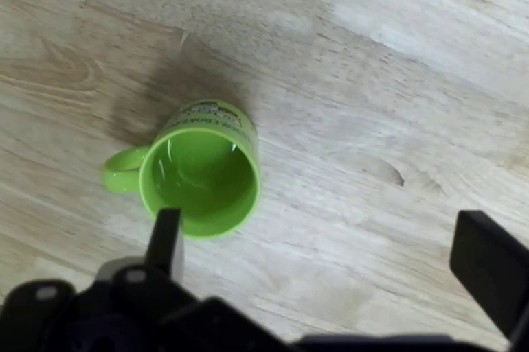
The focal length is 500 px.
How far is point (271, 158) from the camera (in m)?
0.44
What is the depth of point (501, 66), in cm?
40.4
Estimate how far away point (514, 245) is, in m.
0.13
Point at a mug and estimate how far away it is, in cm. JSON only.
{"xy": [192, 173], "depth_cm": 44.3}
